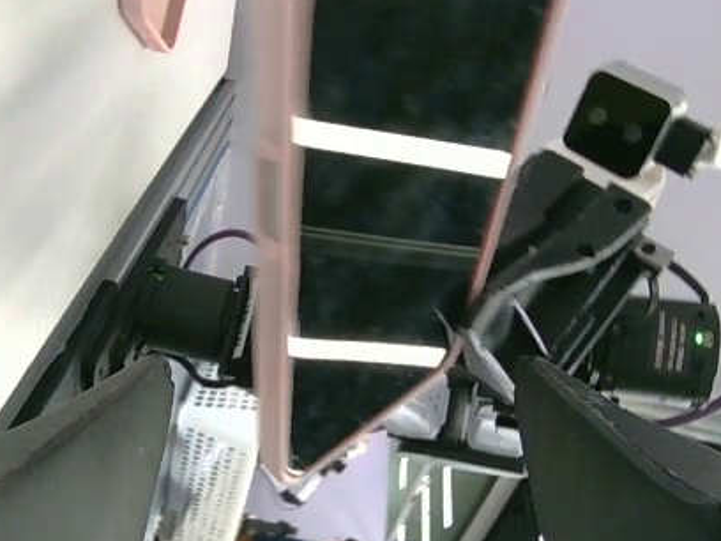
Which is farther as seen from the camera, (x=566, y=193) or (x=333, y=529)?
(x=333, y=529)

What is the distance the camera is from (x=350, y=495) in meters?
3.789

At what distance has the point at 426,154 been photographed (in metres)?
0.153

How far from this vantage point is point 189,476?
0.875m

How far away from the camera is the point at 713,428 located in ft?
3.031

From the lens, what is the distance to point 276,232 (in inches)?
5.36

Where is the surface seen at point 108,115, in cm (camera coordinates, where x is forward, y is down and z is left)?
(35.5, -7.9, 12.9)

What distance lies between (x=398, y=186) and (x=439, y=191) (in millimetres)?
17

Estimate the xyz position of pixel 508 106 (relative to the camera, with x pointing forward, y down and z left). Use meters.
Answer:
(0.163, -0.038, -0.034)

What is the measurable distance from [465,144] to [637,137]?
183mm

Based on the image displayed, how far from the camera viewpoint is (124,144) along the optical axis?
1.282ft

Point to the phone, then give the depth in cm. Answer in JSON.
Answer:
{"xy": [416, 172], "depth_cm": 15.4}

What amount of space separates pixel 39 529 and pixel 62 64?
0.243m

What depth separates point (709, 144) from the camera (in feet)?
1.011

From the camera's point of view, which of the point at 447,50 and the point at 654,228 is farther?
the point at 654,228

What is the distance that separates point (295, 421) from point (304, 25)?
0.351 ft

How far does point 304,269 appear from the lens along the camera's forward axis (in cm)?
14.7

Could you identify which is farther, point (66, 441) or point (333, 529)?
point (333, 529)
